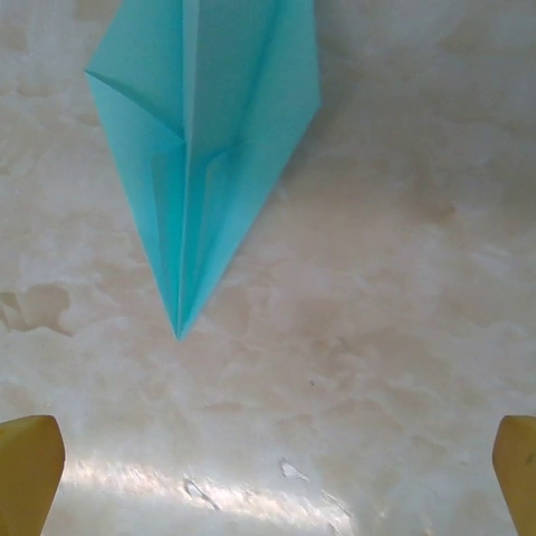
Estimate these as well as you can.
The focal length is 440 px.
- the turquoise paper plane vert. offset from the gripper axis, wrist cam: Up 6.3cm
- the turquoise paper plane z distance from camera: 20.2cm
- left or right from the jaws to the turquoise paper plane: Left
